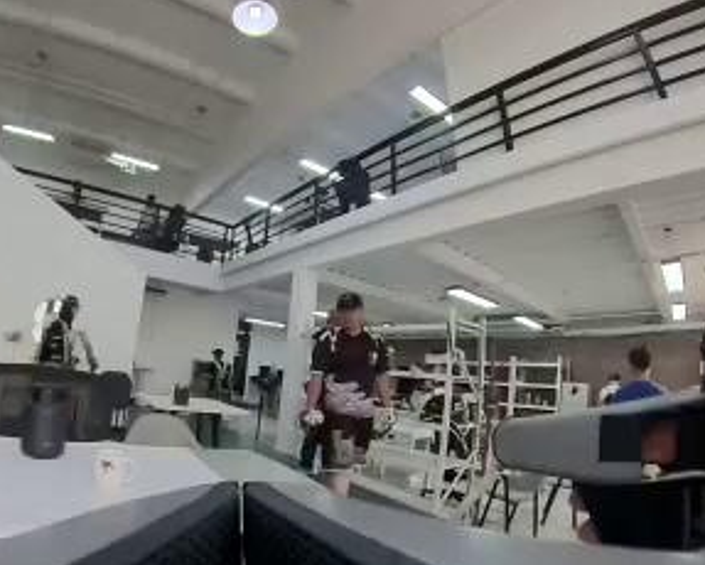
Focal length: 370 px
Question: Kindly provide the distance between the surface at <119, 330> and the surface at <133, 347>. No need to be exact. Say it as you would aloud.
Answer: Twenty-seven centimetres.

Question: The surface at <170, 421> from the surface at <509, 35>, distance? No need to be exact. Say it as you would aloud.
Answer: Four hundred sixteen centimetres.

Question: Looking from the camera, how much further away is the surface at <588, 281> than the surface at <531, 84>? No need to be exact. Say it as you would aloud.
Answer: Two hundred thirty-one centimetres.

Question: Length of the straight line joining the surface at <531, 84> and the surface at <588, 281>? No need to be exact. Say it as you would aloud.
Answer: Three hundred thirty-seven centimetres.

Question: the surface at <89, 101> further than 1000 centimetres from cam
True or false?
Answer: False.

